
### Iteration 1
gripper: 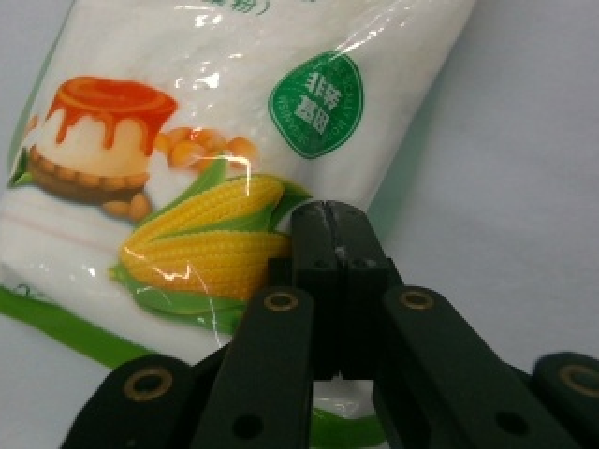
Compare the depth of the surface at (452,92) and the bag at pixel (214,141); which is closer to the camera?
The bag at pixel (214,141).
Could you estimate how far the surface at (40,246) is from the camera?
About 0.098 meters.

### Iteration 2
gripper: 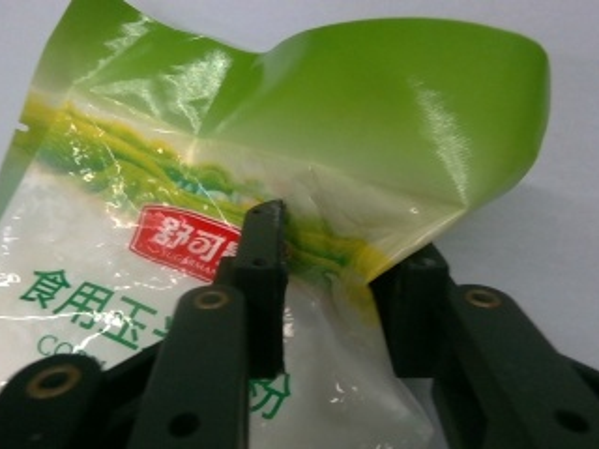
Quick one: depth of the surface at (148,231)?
About 0.112 meters.
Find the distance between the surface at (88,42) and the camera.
About 0.141 meters.
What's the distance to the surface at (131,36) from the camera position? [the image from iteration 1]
About 0.105 meters.
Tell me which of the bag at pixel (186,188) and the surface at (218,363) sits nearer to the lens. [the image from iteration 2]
The surface at (218,363).
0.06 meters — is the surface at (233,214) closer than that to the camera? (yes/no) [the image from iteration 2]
No.
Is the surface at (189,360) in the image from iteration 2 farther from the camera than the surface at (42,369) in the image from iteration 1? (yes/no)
No.
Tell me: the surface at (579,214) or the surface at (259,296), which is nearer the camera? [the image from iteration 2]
The surface at (259,296).
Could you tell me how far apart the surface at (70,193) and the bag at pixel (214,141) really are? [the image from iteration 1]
About 0.038 meters.
